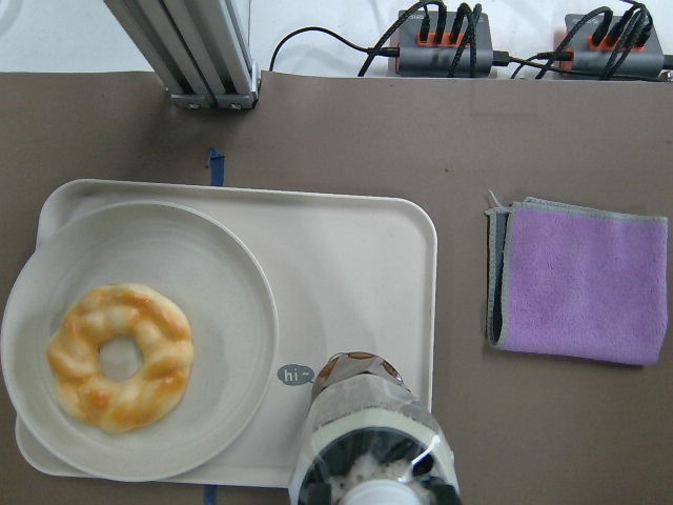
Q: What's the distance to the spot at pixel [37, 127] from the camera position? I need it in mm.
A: about 392 mm
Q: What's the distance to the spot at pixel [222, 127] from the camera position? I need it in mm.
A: about 394 mm
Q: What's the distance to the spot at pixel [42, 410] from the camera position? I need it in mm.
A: about 352 mm
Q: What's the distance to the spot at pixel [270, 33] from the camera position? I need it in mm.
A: about 509 mm
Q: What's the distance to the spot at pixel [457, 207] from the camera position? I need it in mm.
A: about 394 mm
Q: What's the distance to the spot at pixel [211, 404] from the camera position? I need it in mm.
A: about 367 mm
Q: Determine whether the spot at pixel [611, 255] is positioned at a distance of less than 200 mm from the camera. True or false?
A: false
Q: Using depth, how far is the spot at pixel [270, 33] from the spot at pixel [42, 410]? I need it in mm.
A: about 405 mm
